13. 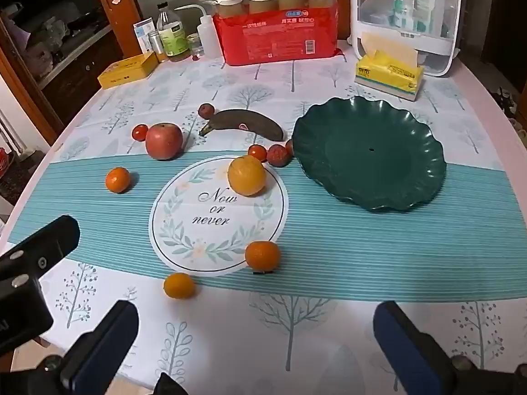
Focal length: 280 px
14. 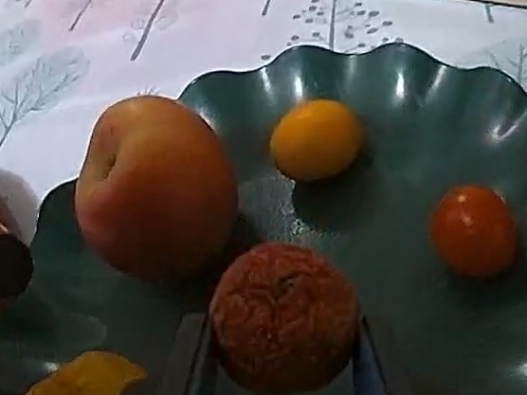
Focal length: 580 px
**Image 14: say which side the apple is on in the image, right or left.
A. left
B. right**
A

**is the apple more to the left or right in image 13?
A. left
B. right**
A

